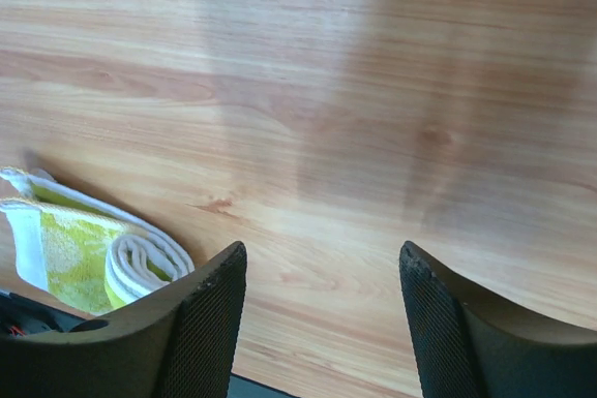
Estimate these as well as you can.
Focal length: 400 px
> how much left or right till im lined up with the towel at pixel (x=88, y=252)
Best guess: 14.0 centimetres to the left.
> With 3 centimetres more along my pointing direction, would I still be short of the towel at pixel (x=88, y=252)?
Yes
